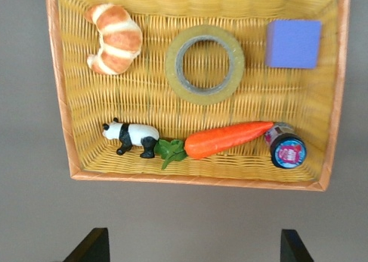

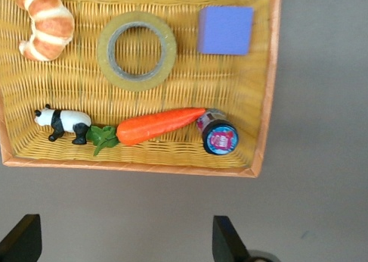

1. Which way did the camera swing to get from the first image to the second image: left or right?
right
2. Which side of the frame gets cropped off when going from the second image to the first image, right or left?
right
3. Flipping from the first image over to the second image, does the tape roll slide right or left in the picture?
left
